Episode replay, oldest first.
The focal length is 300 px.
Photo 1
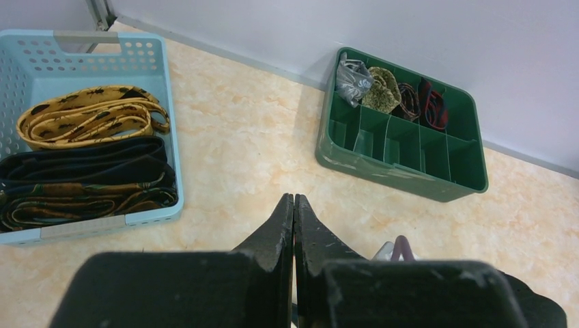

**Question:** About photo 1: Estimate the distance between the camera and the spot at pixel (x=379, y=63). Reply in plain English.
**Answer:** Depth: 58 centimeters.

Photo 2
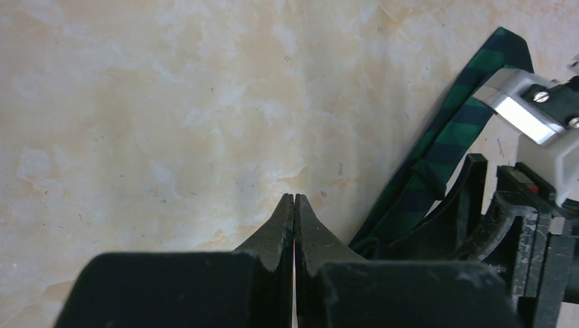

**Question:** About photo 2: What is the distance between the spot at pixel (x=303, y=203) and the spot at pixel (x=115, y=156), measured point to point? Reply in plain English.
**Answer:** Roughly 12 centimeters in a straight line.

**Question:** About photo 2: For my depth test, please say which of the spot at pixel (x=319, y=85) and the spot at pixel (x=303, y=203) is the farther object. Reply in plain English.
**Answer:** I think the spot at pixel (x=319, y=85).

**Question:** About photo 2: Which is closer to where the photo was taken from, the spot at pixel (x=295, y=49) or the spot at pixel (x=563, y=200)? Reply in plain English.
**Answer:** The spot at pixel (x=563, y=200) is in front.

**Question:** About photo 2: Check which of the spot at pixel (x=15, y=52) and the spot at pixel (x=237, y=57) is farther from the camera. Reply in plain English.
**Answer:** the spot at pixel (x=237, y=57)

